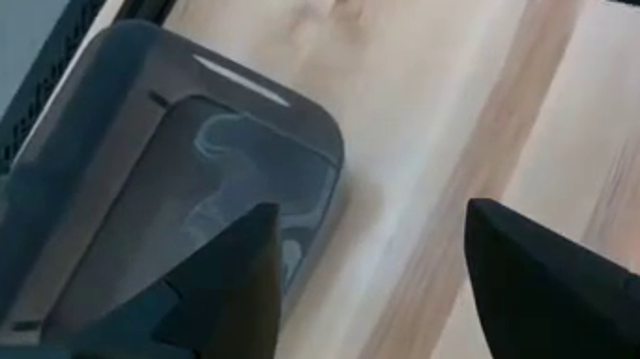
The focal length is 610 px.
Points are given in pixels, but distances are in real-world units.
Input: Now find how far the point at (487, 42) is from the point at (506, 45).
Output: 1.0 centimeters
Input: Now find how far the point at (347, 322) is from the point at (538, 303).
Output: 24.6 centimeters
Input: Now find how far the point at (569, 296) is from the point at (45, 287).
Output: 32.7 centimeters
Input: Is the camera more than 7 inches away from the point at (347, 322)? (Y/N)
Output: Y
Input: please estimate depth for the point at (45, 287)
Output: 34.0 centimeters
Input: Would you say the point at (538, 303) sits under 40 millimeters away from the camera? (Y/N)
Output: N
